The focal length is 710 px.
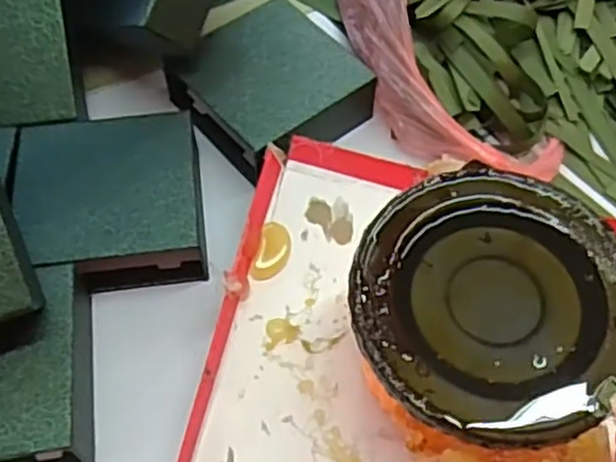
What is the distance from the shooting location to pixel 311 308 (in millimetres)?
353

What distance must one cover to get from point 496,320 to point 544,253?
0.037 metres

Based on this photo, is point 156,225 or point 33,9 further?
point 33,9

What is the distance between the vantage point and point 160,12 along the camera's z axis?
1.242 feet

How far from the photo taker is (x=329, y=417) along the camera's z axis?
0.329 metres

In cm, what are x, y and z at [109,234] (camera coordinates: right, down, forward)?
(-9.7, 0.2, 35.1)

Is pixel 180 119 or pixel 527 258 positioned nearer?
pixel 527 258

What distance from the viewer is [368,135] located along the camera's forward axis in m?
0.431

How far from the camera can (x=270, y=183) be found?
0.376 metres

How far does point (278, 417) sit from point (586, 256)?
0.153m

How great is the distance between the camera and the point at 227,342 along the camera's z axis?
1.125 feet

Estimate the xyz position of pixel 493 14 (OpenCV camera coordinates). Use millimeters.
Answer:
(110, -128, 417)

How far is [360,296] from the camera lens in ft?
0.916

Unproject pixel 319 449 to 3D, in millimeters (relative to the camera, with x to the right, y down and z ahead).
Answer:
(5, 99, 322)

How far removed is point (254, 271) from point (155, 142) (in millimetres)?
90

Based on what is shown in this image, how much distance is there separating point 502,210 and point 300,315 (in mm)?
111

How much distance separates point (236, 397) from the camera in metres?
0.331

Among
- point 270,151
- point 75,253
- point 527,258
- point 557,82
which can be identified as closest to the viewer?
point 527,258

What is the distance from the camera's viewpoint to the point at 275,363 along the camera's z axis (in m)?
0.339

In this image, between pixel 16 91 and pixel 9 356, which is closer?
pixel 9 356

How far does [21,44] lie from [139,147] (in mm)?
92

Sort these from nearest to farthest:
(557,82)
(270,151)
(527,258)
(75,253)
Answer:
(527,258), (75,253), (270,151), (557,82)

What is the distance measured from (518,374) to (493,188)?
0.080 metres
